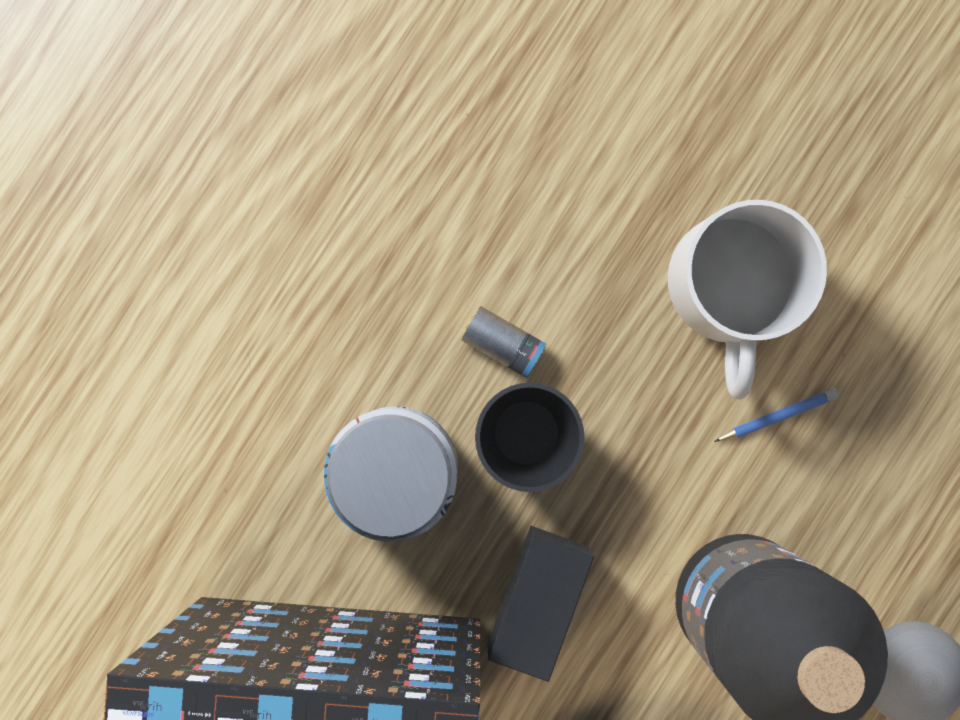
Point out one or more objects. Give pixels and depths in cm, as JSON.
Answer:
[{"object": "bottle", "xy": [781, 631], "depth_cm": 92.8}, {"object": "cup", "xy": [529, 437], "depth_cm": 119.1}]

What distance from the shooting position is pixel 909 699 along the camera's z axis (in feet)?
3.710

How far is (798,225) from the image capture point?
1.101 meters

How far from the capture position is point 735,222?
1191mm

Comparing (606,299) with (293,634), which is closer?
(293,634)

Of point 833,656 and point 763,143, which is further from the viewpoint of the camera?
point 763,143

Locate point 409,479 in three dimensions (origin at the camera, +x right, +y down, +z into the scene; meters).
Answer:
(-0.043, 0.072, 1.093)

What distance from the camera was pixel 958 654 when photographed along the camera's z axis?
1.141m

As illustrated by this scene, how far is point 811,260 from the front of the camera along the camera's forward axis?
1.117 meters

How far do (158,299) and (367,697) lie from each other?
400 millimetres

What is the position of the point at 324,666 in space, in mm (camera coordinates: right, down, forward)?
(-83, 163, 962)

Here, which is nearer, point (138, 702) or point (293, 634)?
point (138, 702)

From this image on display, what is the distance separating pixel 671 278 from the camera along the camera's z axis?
3.848 feet

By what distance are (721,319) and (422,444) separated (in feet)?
0.755

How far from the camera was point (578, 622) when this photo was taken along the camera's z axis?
3.918 ft

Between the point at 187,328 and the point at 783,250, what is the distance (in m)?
0.396

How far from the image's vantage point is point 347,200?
1195 mm

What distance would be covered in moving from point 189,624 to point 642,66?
465mm
